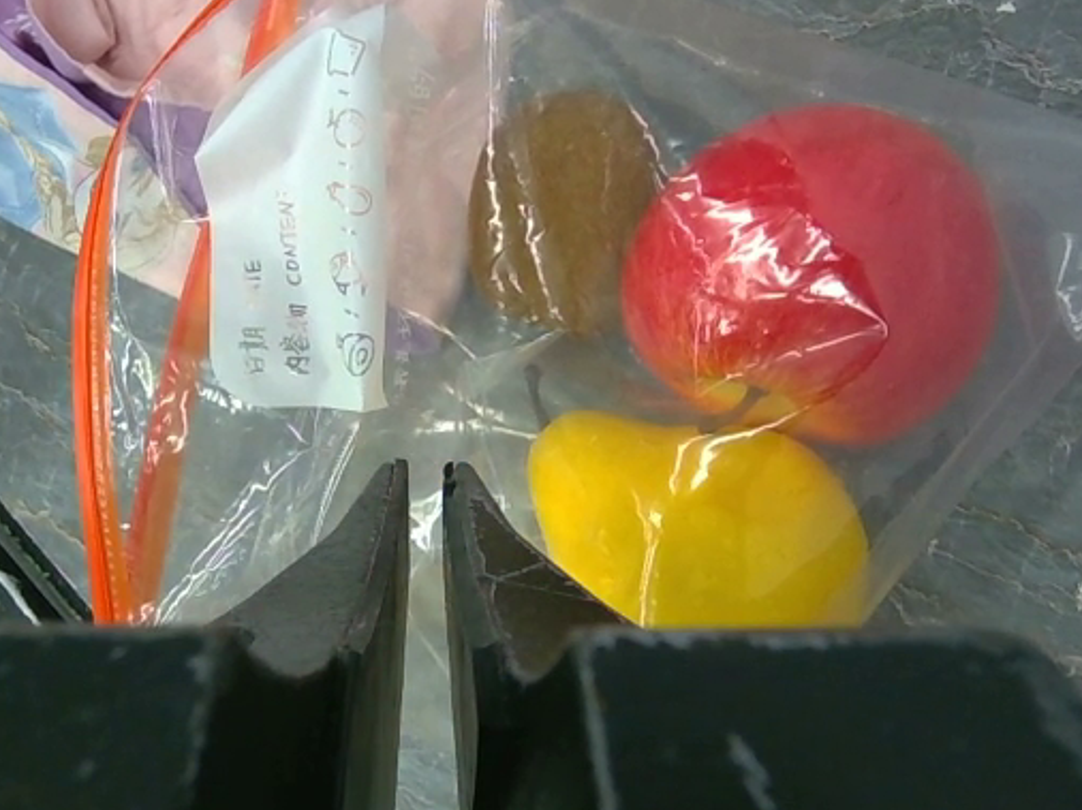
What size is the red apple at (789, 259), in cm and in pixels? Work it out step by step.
Physical size: about 7.3 cm
Edges: (641, 224), (995, 309)
Size in the image = sqrt((995 - 641)^2 + (309 - 224)^2) = 364 px
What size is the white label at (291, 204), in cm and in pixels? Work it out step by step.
Physical size: about 8.5 cm
Edges: (288, 49), (296, 404)
Size in the image = sqrt((296 - 288)^2 + (404 - 49)^2) = 355 px
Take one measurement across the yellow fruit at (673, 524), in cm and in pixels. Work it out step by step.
Physical size: about 7.8 cm
Edges: (536, 509), (868, 546)
Size in the image = sqrt((868 - 536)^2 + (546 - 509)^2) = 334 px
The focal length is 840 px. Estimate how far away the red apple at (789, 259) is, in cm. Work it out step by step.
Distance = focal length * physical size / size in the image = 840 * 7.3 / 364 = 16.8 cm
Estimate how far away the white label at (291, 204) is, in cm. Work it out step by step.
Distance = focal length * physical size / size in the image = 840 * 8.5 / 355 = 20.1 cm
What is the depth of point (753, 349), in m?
0.165
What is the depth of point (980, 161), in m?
0.222
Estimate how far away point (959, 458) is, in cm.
21.3
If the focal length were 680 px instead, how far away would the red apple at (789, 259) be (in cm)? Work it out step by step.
Distance = focal length * physical size / size in the image = 680 * 7.3 / 364 = 13.6 cm
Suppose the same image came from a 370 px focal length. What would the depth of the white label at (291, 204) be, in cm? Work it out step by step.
Distance = focal length * physical size / size in the image = 370 * 8.5 / 355 = 8.9 cm
